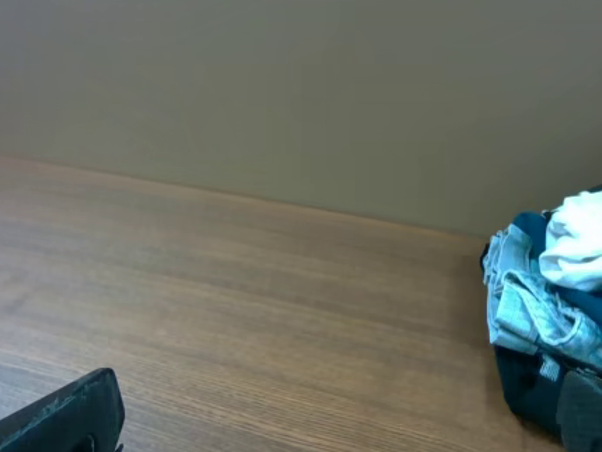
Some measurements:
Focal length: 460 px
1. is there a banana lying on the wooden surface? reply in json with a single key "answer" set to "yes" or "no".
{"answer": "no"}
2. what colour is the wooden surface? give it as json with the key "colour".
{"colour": "brown"}
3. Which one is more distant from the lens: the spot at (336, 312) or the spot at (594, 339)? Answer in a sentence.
The spot at (336, 312) is the more distant one.
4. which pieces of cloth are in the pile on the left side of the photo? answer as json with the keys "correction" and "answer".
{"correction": "the pile of cloth is on the right side, not the left", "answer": "a white piece, a light blue denim-like piece and some dark fabric"}
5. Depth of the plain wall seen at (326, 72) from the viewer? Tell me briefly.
Roughly 564 mm from the viewpoint.
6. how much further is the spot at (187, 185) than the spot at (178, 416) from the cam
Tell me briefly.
Estimated 394 mm.
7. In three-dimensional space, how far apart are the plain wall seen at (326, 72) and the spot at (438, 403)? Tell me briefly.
About 405 mm, straight-line.
